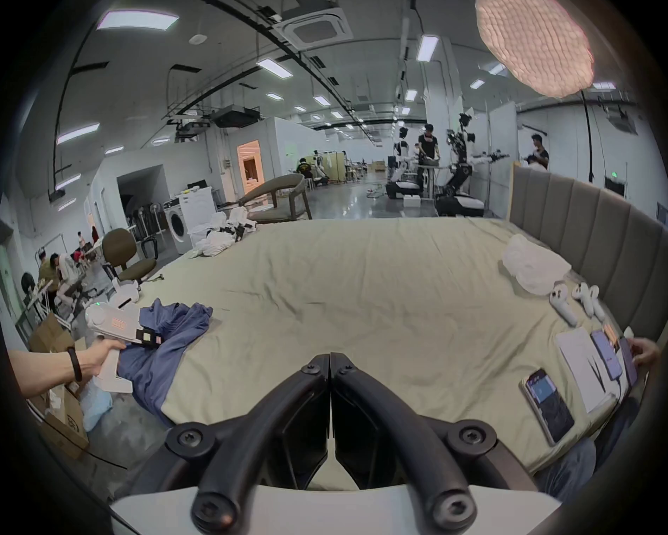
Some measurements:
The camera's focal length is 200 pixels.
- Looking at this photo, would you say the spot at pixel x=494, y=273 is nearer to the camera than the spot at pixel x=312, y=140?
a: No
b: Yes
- b
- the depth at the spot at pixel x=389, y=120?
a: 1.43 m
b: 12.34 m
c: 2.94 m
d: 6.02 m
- d
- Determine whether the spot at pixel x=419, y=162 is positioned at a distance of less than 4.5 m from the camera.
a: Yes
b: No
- a
